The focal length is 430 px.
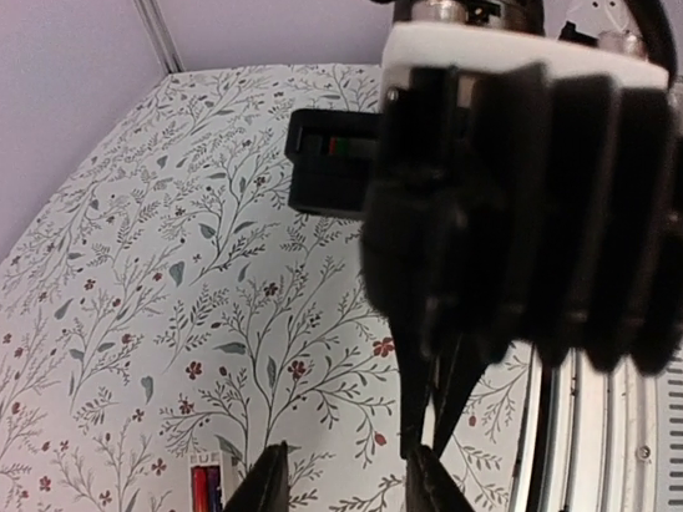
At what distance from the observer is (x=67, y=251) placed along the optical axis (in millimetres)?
491

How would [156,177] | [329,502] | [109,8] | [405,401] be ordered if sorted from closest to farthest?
[405,401]
[329,502]
[156,177]
[109,8]

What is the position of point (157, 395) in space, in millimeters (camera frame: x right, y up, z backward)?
(-165, -126, -345)

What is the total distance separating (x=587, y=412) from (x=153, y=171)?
23.31 inches

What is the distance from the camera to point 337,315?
1.211 feet

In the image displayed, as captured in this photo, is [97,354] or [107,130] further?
[107,130]

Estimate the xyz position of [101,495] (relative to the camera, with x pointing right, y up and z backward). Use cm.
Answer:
(-20.7, -20.8, -28.8)

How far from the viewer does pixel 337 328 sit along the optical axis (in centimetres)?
36.1

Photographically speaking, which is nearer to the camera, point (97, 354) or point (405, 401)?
point (405, 401)

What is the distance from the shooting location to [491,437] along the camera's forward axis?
280 mm

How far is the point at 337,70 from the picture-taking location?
2.147ft

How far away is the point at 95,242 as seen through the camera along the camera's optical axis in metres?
0.489

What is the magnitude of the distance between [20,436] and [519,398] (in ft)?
1.569

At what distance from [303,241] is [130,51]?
1.989 feet

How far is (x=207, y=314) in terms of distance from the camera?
391 millimetres

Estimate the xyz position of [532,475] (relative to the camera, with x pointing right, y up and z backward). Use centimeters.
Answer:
(13.8, -16.0, -25.9)

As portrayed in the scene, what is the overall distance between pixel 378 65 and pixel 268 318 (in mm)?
469

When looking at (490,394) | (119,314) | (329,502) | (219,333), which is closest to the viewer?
(329,502)

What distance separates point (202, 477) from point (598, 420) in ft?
0.985

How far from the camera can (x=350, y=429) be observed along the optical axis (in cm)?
30.4

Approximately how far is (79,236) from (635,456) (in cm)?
65.6

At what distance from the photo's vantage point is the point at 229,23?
28.25 inches

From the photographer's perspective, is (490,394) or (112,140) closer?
(490,394)
